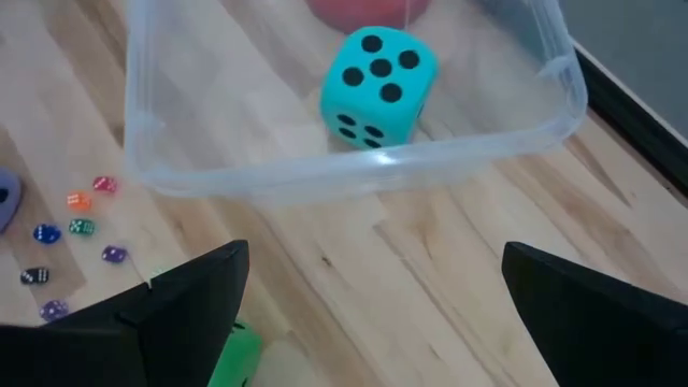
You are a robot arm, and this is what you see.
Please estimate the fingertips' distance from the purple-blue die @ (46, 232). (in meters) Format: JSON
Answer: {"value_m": 0.361}
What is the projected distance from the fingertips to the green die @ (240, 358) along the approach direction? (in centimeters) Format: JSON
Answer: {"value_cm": 8.9}
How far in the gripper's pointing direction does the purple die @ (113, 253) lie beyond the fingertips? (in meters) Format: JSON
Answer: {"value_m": 0.179}
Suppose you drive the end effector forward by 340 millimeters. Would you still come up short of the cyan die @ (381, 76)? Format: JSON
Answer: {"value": false}
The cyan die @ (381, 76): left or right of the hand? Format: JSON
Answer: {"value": "right"}
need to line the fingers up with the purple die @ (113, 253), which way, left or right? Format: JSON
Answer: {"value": "left"}
